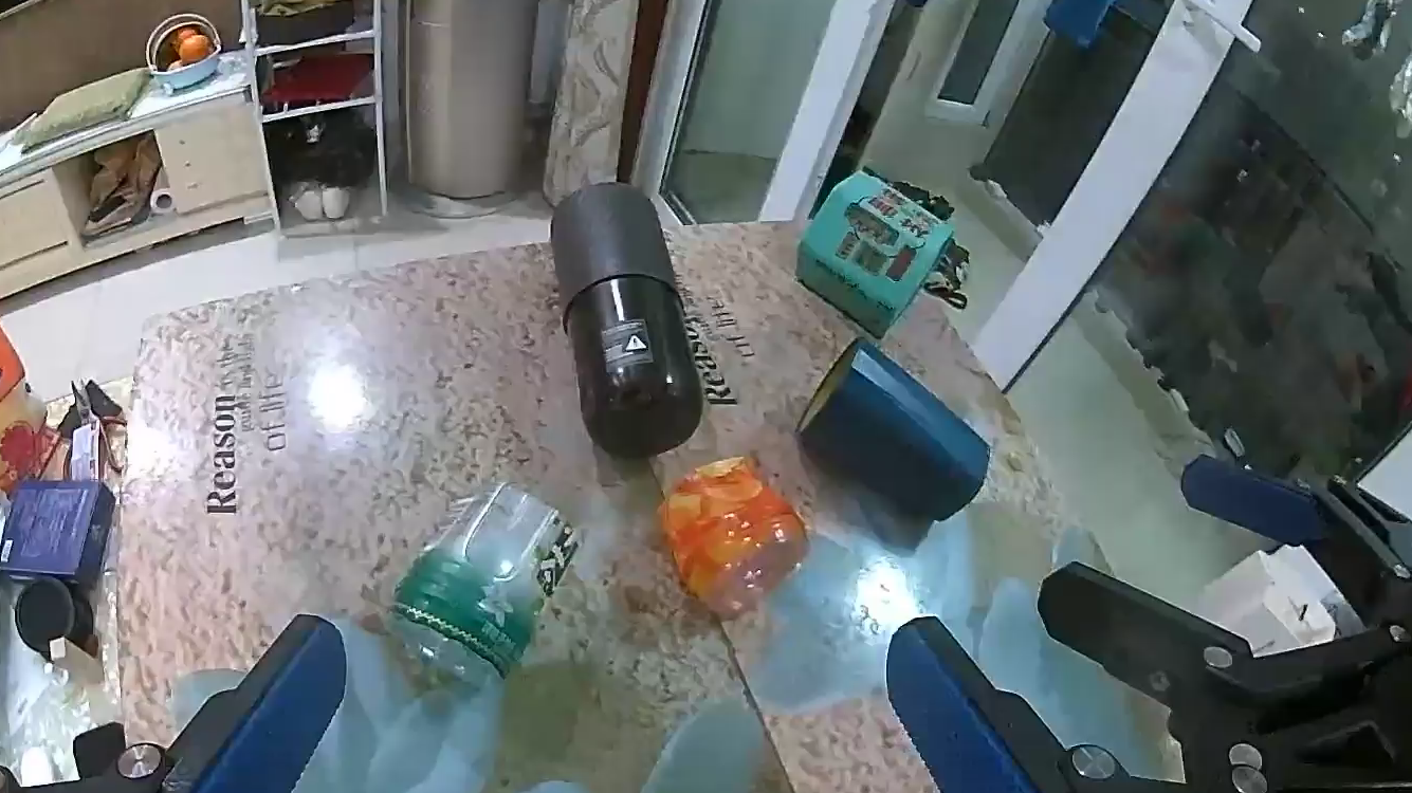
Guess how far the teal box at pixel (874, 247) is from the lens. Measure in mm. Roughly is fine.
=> 430 mm
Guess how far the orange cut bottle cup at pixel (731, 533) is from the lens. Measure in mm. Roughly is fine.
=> 295 mm
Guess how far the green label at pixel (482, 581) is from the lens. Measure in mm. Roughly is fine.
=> 259 mm
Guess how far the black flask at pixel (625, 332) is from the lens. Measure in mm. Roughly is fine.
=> 347 mm
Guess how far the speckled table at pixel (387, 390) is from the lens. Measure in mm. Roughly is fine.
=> 382 mm
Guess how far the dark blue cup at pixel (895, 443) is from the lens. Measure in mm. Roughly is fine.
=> 357 mm
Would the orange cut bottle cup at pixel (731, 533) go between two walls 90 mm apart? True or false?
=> true
